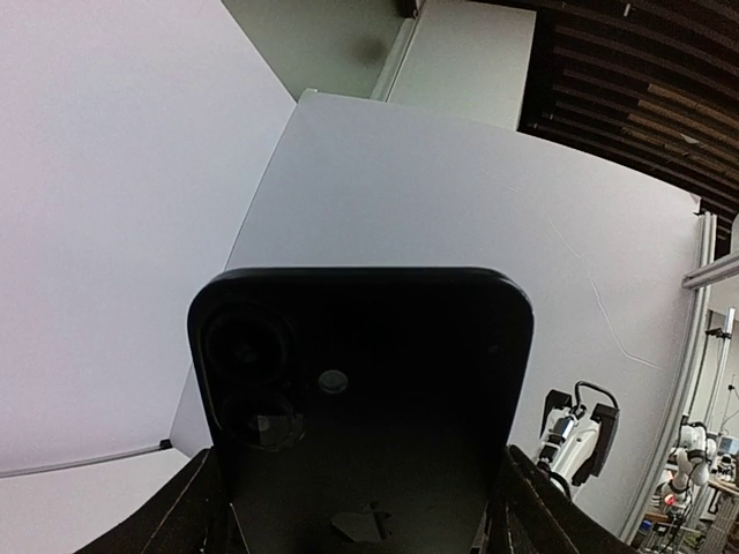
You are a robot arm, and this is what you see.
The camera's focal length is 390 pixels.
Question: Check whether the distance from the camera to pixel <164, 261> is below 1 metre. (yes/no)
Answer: yes

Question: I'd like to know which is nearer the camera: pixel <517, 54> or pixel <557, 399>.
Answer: The nearer one is pixel <557, 399>.

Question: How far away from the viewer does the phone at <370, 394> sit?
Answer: Close to 0.080 metres.

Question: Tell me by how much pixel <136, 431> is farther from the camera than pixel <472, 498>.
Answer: Pixel <136, 431> is 0.644 metres farther back.

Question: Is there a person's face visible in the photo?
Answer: No, there isn't.

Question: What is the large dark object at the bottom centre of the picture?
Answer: It is a black smartphone seen from the back.

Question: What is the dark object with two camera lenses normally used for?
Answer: Making calls and using apps.

